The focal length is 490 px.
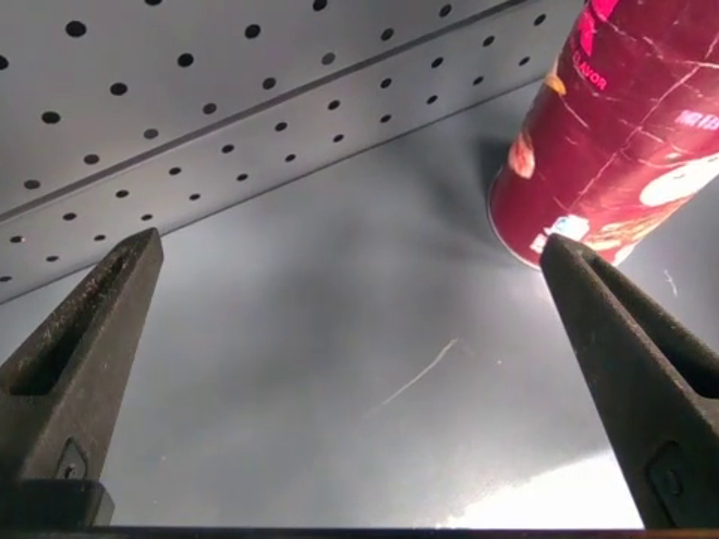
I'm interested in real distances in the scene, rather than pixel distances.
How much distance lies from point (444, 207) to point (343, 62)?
0.077 m

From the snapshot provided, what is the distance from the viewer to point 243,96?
0.584 feet

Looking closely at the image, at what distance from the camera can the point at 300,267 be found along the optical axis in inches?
8.59

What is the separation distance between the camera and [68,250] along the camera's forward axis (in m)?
0.204

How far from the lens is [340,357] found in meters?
0.204

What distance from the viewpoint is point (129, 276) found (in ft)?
0.335

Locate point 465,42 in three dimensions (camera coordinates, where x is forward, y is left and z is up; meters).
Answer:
(0.211, -0.043, 0.093)

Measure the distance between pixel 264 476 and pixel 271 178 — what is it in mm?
126

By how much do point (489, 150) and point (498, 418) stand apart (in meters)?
0.121

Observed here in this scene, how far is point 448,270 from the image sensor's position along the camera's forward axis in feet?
0.712

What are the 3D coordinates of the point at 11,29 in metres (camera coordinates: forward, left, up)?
(0.121, 0.089, 0.062)

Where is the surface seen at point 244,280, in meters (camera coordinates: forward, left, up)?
(0.216, 0.050, -0.005)

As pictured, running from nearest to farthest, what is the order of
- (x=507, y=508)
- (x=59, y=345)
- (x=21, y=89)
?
(x=59, y=345) → (x=21, y=89) → (x=507, y=508)

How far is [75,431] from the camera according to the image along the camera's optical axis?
0.078m

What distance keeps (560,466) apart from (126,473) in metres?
0.165

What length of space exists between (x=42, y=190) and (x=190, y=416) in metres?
0.102

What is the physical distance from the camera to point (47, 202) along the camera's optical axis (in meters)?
0.176

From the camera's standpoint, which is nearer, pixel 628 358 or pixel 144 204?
pixel 628 358

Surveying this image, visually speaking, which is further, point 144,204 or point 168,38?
point 144,204

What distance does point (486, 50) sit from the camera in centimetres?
22.1

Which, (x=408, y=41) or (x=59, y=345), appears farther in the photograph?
(x=408, y=41)

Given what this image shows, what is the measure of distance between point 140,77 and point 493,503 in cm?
18.9

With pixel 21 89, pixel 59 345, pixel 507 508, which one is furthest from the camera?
pixel 507 508
